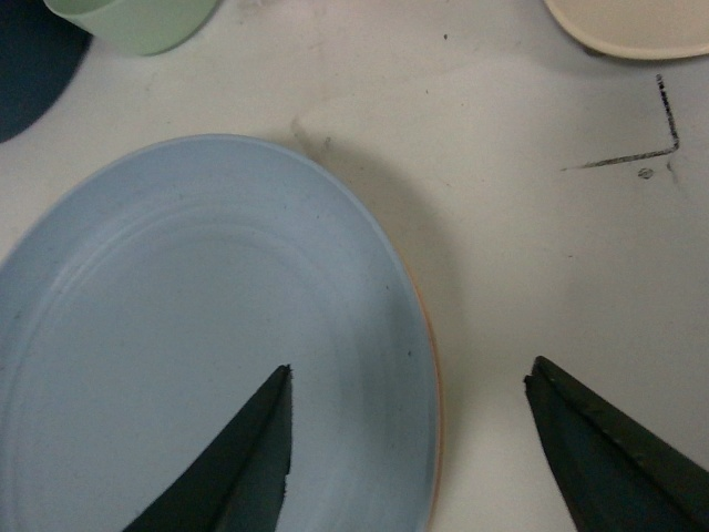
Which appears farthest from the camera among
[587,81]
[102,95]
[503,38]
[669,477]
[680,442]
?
[102,95]

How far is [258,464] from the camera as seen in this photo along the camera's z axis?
0.079 m

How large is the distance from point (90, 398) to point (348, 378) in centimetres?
13.8

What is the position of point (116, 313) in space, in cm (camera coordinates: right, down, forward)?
(-12.3, 2.1, 22.6)

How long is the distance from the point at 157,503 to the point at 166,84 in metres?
0.275

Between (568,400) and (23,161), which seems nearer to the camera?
(568,400)

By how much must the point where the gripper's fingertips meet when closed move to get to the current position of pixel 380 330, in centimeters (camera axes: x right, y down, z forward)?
(0.2, -0.1, 6.3)

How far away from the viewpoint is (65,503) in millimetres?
202

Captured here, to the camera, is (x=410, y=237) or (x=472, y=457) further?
(x=410, y=237)

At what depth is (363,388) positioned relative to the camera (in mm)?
168

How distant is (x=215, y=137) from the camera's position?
203 mm

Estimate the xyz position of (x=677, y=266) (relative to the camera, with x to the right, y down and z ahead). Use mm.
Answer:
(113, -2, 154)

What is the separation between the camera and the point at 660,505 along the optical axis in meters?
0.060

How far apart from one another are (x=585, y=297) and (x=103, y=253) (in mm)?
230

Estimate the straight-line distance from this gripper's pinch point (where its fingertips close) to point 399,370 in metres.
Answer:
0.056

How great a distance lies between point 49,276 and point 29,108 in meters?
0.156

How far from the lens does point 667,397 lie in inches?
5.70

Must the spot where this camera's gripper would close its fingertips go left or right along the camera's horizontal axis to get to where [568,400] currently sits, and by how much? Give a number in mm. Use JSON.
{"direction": "right", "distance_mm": 32}

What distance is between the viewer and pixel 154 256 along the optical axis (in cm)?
22.8

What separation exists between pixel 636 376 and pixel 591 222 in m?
0.057

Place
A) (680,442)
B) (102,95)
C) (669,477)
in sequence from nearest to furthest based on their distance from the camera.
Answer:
(669,477) → (680,442) → (102,95)

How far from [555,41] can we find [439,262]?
0.367ft

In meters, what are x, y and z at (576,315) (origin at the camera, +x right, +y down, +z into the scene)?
(0.081, 0.016, 0.160)

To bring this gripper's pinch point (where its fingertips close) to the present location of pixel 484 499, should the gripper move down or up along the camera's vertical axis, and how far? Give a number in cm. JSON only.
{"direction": "down", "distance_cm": 5.8}

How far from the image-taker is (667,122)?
16.7 cm

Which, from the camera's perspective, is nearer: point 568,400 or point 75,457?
point 568,400

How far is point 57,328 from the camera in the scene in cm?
22.9
